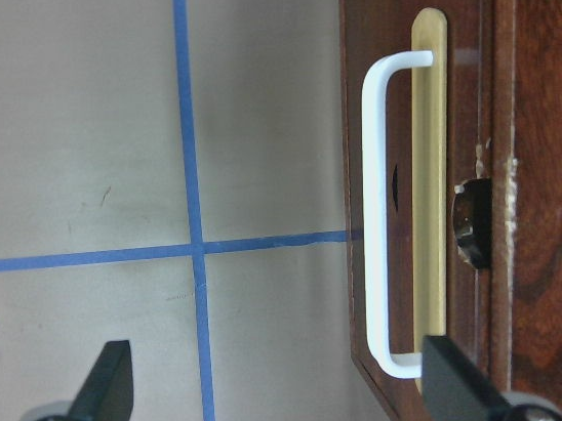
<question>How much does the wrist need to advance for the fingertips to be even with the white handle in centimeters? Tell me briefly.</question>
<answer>Around 7.9 centimetres to go.</answer>
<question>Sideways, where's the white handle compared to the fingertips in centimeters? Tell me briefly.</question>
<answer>About 7.2 centimetres to the right.</answer>
